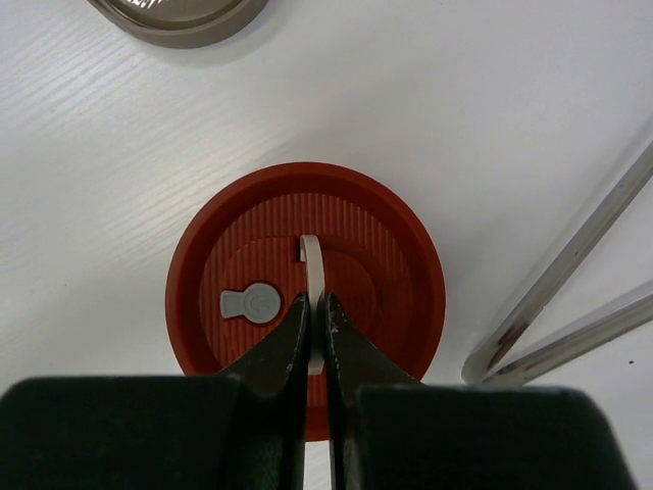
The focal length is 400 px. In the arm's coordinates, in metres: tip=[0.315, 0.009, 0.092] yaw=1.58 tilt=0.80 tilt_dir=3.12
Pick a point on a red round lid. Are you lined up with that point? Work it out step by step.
Red round lid: at (239, 244)
Where the gripper would land if lowered straight down: (313, 273)
Gap right in the picture ≈ -0.032 m
Gap up in the picture ≈ 0.020 m
Picture right, in the arm's axes = (cos(yaw), sin(yaw)) = (cos(1.58), sin(1.58)) = (-0.009, 1.000)
Picture up, in the arm's axes = (-sin(yaw), cos(yaw)) = (-1.000, -0.009)
Move = gap right × picture right + gap up × picture up = -0.032 × (-0.009, 1.000) + 0.020 × (-1.000, -0.009) = (-0.020, -0.032) m
Target = tip + move = (0.315, 0.009) + (-0.020, -0.032) = (0.295, -0.023) m
Distance to move = √((-0.020)² + (-0.032)²) = 0.038 m
Lined up (within 0.02 m)? 0.038 ≥ 0.02, so no
